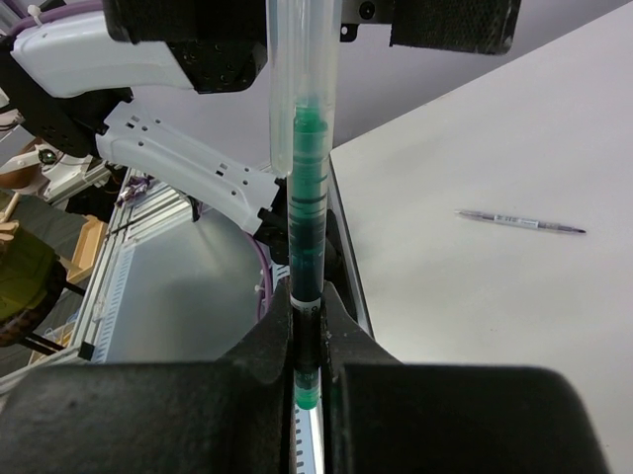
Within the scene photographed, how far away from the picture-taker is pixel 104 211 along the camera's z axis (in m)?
1.43

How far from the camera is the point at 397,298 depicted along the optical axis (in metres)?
0.47

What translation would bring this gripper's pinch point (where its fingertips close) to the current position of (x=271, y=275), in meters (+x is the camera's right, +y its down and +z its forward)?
(-0.065, 0.037, 0.451)

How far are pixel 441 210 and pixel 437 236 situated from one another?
4.2 cm

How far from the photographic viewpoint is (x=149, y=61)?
0.926 feet

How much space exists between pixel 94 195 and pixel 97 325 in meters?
0.76

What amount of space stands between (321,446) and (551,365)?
37.5cm

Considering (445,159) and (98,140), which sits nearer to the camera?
(98,140)

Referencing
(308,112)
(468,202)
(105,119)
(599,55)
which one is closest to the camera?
(308,112)

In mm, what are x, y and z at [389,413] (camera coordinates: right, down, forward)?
(6, 15, 32)

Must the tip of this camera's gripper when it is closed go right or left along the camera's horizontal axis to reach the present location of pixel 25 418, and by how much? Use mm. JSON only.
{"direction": "left", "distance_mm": 22}

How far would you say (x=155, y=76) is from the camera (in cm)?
29.3

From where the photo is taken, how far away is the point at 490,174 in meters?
0.52

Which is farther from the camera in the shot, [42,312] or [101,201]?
[101,201]

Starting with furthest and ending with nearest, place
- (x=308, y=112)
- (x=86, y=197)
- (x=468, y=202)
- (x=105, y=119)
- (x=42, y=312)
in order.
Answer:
(x=86, y=197) → (x=42, y=312) → (x=468, y=202) → (x=105, y=119) → (x=308, y=112)

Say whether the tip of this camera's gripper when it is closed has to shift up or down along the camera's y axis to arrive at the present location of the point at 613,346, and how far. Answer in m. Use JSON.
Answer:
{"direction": "down", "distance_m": 0.076}

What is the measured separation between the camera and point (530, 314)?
1.282 feet

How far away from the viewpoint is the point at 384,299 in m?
0.48

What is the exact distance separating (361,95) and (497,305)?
0.46m

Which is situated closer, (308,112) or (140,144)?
(308,112)

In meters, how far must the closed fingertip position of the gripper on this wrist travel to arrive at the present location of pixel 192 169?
0.32

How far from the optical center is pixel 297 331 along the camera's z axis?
96 mm

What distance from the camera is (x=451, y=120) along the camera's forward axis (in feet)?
2.00

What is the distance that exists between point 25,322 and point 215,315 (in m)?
0.99

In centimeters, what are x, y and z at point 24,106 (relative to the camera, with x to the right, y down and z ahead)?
(-27.6, -12.5, 36.3)

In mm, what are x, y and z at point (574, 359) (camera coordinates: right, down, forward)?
(238, 112, 351)

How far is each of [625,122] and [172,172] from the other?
21.17 inches
